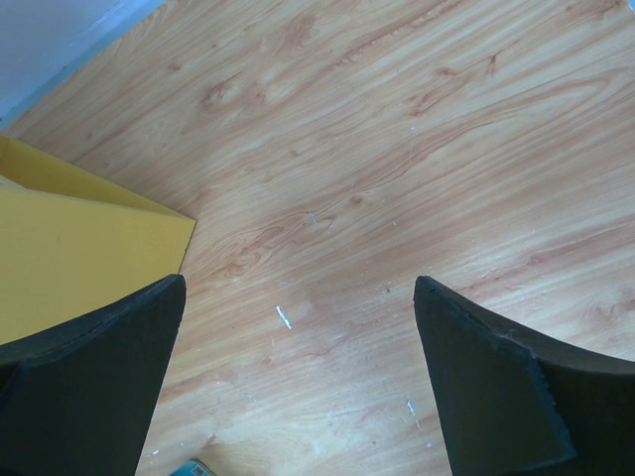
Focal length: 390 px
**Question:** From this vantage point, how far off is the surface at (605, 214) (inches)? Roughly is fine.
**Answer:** 12 in

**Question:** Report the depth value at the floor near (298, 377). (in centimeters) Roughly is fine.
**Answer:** 37 cm

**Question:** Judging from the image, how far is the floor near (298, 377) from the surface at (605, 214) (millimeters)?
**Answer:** 298 mm

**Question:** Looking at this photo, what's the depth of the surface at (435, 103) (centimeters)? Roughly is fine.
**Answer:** 35 cm

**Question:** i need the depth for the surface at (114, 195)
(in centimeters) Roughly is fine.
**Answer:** 45 cm

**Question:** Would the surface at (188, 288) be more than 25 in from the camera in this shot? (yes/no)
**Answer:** No

